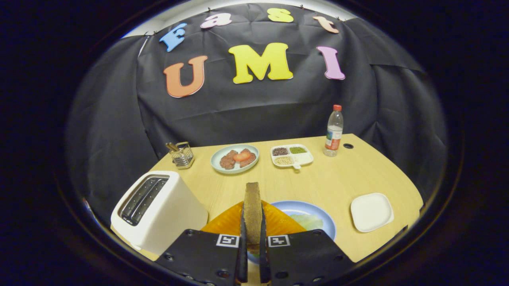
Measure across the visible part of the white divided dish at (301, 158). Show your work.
Actual span ≈ 16.9 cm
Edges: (271, 158), (312, 155)
Span in pixels = √((312 - 271)² + (158 - 155)²) = 41 px
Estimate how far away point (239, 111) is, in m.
0.72
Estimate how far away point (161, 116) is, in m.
0.66
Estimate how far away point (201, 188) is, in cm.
37.6
